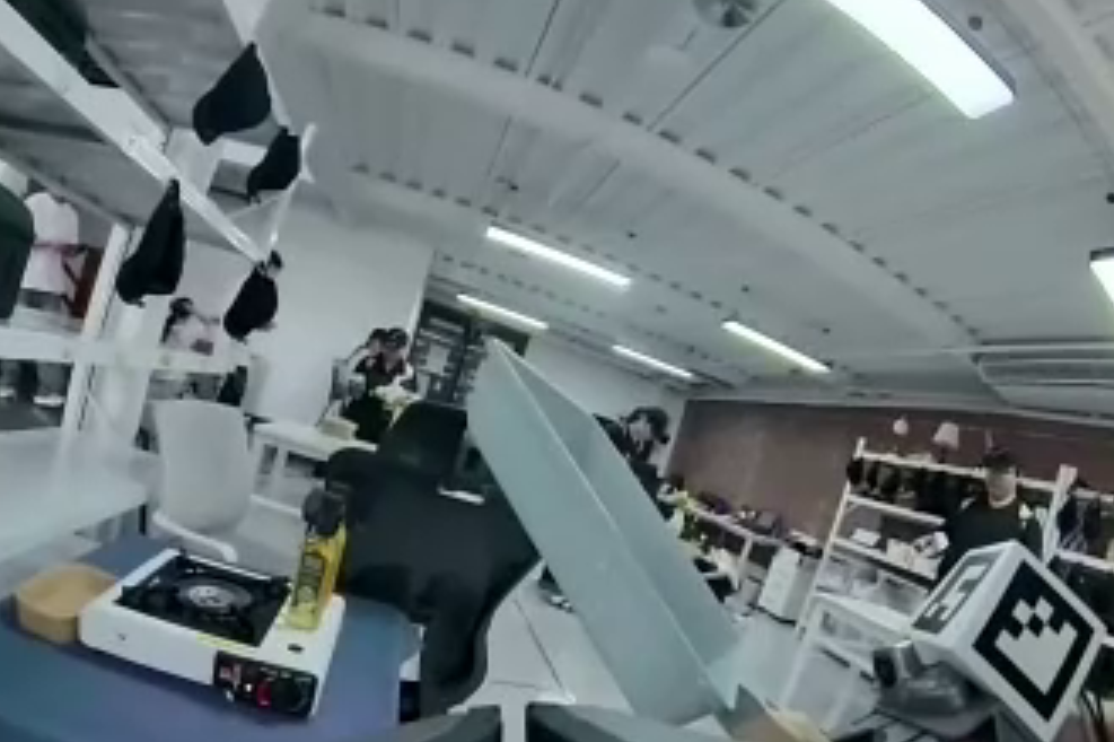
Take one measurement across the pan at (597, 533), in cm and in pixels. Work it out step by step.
True size: about 17.8 cm
Edge pixels: (498, 357), (714, 718)
Size in the image = sqrt((714 - 498)^2 + (718 - 357)^2) = 421 px
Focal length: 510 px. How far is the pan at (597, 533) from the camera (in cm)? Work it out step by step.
Distance = focal length * true size / size in the image = 510 * 17.8 / 421 = 21.6 cm
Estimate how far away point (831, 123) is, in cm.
188.6
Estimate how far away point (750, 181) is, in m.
2.626
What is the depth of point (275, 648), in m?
0.631
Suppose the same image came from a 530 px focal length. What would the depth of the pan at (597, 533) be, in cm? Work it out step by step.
Distance = focal length * true size / size in the image = 530 * 17.8 / 421 = 22.4 cm
